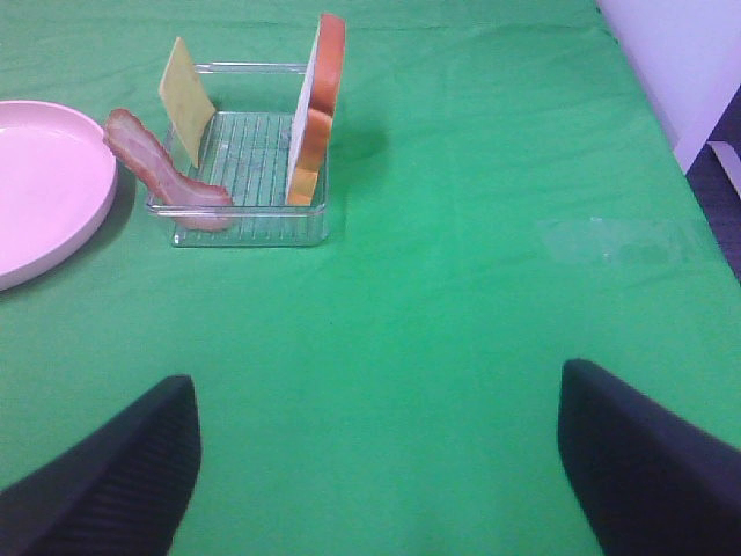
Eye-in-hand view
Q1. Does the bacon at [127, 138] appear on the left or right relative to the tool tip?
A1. Left.

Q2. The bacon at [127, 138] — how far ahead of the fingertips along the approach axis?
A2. 32.2 centimetres.

